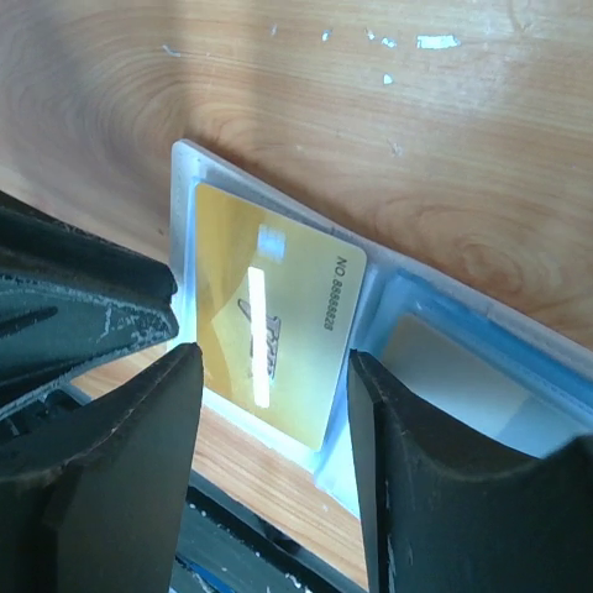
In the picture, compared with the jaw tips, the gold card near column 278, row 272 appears higher.
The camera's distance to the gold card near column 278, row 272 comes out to 0.149 m.
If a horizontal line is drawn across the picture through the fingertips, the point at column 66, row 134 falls above it.
